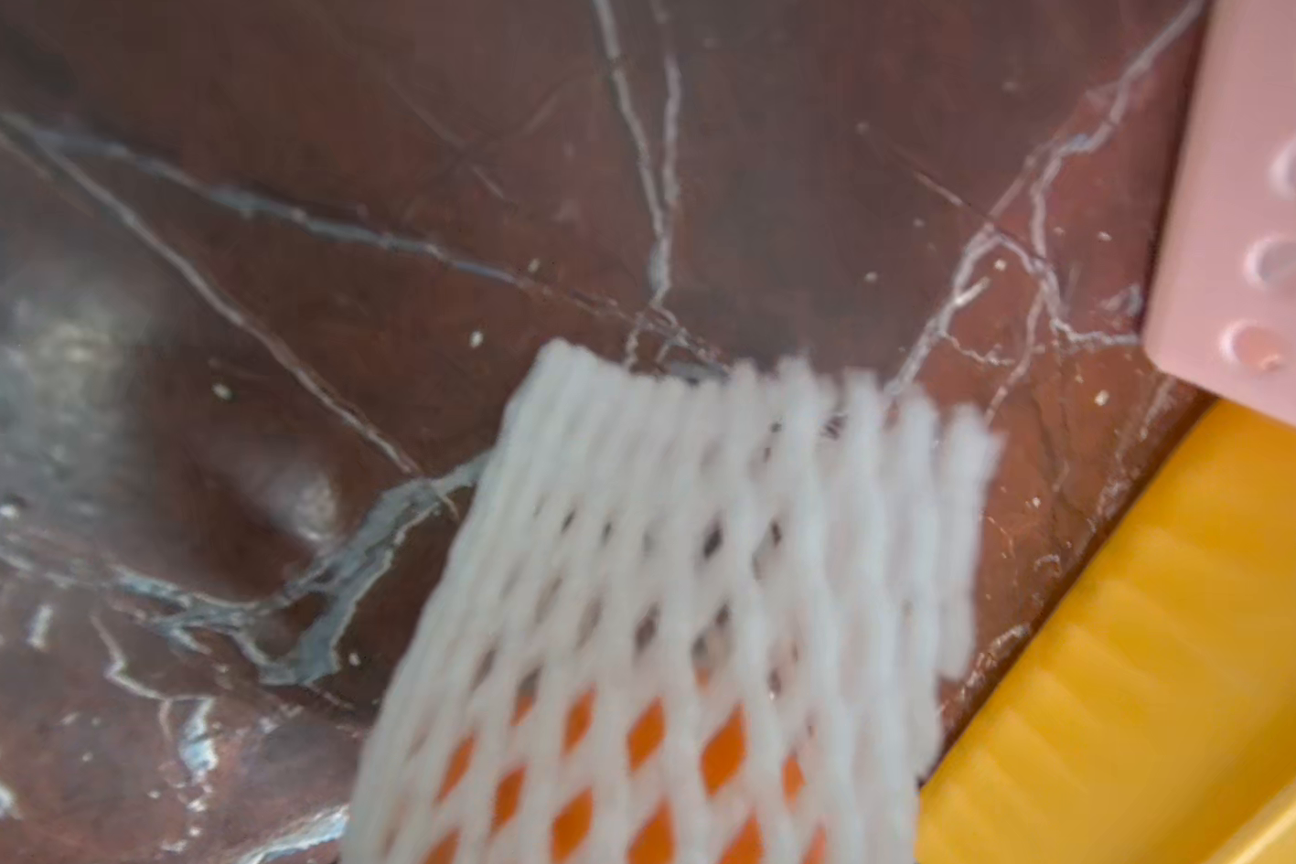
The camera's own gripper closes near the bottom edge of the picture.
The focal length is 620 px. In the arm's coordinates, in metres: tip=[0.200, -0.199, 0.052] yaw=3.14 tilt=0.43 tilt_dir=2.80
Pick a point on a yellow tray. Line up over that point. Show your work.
Yellow tray: pixel (1233, 702)
Going straight down, the gripper lands at: (544, 678)
Error right in the image: about 0.142 m
Error up in the image: about -0.016 m
Image right, in the arm's axes = (cos(yaw), sin(yaw)) = (cos(3.14), sin(3.14)) = (-1.000, 0.002)
Image up, in the arm's axes = (-sin(yaw), cos(yaw)) = (-0.002, -1.000)
Move = error right * image right + error up * image up = 0.142 * (-1.000, 0.002) + (-0.016) * (-0.002, -1.000) = (-0.142, 0.016) m
Target = tip + move = (0.200, -0.199) + (-0.142, 0.016) = (0.058, -0.183) m
Length of the move = sqrt((-0.142)^2 + 0.016^2) = 0.143 m
Lined up before moving (within 0.02 m)? 0.143 >= 0.02, so no
